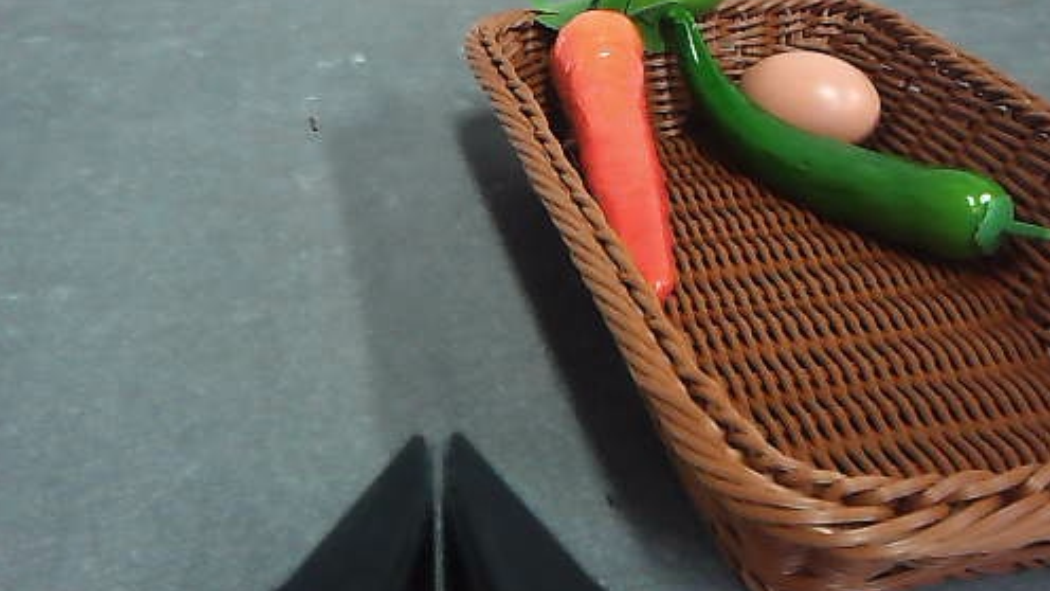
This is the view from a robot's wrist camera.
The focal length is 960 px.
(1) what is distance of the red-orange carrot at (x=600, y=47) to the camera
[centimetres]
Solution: About 38.8 cm.
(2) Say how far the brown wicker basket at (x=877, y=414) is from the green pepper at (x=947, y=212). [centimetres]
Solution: Straight line: 8.7 cm.
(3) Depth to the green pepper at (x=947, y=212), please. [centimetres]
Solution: I'd estimate 33.5 cm.
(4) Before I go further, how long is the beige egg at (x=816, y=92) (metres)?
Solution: 0.056 m, roughly.
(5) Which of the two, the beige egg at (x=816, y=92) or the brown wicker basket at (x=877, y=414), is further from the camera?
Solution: Looks like the beige egg.
